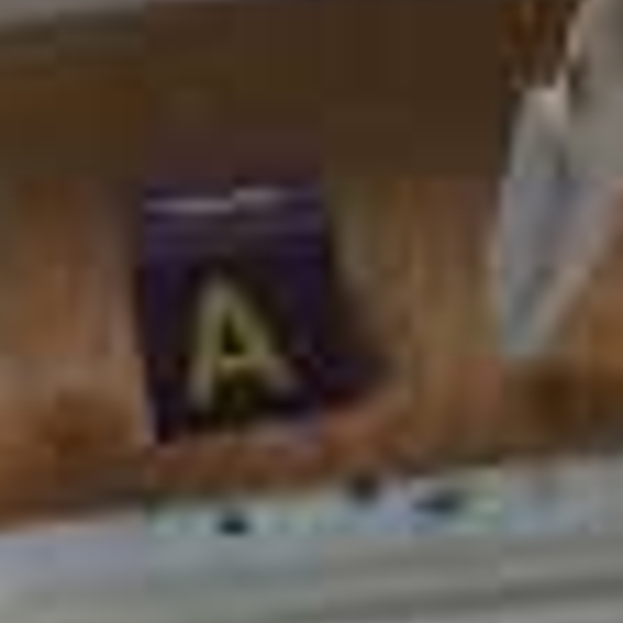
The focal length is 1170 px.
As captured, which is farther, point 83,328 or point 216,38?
point 216,38

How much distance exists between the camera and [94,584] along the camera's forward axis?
190mm

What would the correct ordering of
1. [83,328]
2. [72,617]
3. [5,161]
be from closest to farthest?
1. [72,617]
2. [83,328]
3. [5,161]

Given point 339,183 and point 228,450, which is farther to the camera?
point 339,183

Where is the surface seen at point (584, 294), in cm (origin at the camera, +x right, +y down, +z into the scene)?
(5.3, -0.3, 23.3)

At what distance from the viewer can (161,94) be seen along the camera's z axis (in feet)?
1.20

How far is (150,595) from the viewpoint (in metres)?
0.19

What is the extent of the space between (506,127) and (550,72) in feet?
0.15

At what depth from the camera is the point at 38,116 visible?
35.9cm

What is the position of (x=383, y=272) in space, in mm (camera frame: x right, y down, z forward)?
(15, -8, 249)

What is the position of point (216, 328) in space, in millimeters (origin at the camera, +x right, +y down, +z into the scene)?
(-16, 3, 194)

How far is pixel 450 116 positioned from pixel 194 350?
0.15 meters

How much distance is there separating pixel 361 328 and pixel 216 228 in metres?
0.05

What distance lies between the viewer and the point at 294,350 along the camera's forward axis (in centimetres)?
19.8

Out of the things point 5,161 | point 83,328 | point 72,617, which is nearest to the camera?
point 72,617

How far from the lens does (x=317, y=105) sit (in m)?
0.34

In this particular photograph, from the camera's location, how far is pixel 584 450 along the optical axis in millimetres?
191

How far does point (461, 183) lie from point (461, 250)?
0.117 ft

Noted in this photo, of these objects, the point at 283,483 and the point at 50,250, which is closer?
the point at 283,483

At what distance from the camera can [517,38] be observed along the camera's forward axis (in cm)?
37.8

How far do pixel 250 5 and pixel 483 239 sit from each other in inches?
8.77

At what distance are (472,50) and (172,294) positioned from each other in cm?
21.3

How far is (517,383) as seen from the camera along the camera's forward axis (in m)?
0.21
